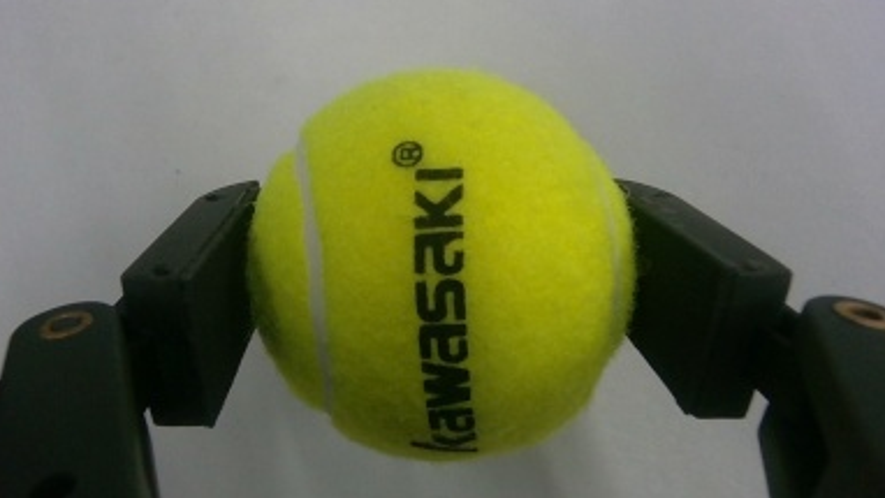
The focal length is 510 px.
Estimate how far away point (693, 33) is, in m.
0.148
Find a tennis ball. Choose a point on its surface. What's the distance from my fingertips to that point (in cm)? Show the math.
Where the fingertips would meet: pixel (435, 253), depth ≈ 11.2 cm
Tennis ball: pixel (441, 255), depth ≈ 6.7 cm
Forward = object depth − fingertip depth = 6.7 − 11.2 = -4.5 cm
Right of the fingertips ≈ -0.3 cm
Down from the fingertips ≈ -0.2 cm
Total distance = √(forward² + right² + down²) = √((-4.5)² + (-0.3)² + (-0.2)²) = 4.5 cm
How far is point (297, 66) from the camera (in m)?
0.150
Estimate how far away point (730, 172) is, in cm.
14.1
